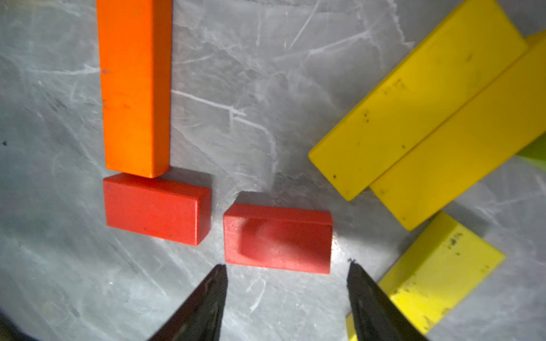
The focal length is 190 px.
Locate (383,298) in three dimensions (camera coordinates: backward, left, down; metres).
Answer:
(-0.067, -0.036, 0.043)

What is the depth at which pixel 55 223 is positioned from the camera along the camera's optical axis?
141 mm

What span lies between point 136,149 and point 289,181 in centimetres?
8.6

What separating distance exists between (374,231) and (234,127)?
99 mm

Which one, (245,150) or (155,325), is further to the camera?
(155,325)

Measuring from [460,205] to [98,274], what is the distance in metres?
0.248

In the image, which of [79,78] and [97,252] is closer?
[79,78]

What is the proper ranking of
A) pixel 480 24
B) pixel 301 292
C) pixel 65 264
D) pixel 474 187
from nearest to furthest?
pixel 480 24 → pixel 474 187 → pixel 301 292 → pixel 65 264

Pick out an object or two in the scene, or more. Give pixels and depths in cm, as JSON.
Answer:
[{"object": "red block", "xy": [153, 208], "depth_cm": 11.0}, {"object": "orange bar", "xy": [134, 85], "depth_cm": 9.6}]

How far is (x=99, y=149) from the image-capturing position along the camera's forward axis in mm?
123

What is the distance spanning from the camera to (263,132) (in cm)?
10.8

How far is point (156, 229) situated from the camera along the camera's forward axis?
0.371 feet

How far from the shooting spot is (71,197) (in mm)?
134

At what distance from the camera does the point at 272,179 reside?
11.3 centimetres

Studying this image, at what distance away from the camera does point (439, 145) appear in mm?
86

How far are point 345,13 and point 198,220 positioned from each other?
12.6cm

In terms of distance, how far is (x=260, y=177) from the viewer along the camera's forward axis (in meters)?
0.114

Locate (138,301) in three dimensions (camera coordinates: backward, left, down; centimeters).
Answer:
(-14.7, 10.9, 9.7)
